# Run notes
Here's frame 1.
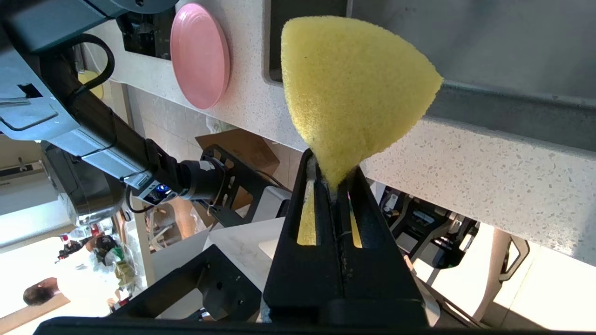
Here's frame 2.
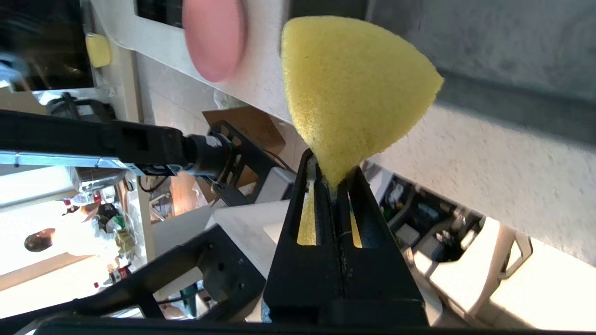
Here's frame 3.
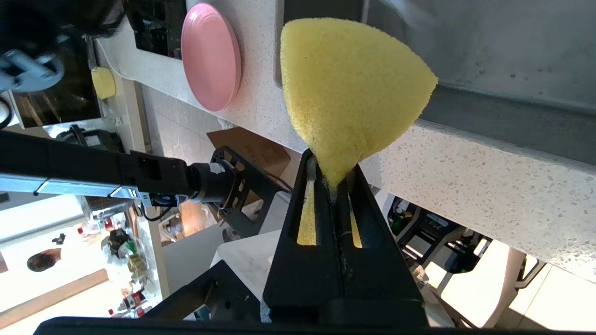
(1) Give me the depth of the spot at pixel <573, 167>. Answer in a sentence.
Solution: It's 0.262 m away.
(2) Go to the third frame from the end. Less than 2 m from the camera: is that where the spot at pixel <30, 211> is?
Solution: No
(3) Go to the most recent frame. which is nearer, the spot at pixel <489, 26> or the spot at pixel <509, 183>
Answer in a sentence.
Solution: It's the spot at pixel <509, 183>.
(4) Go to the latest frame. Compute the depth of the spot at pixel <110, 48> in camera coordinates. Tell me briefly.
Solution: 1.034 m.
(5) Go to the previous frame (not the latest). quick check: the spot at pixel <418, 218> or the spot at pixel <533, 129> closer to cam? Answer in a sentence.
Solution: That would be the spot at pixel <533, 129>.
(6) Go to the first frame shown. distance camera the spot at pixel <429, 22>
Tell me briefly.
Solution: Looks like 0.509 m.
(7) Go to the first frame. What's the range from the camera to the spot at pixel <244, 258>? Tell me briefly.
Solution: Close to 0.342 m.
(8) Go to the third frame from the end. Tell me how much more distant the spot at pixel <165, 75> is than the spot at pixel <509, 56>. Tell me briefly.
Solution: 0.306 m behind.
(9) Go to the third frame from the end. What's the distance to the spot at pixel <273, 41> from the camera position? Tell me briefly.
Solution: Maybe 0.515 m.
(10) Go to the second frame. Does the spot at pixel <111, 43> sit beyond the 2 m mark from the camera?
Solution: No
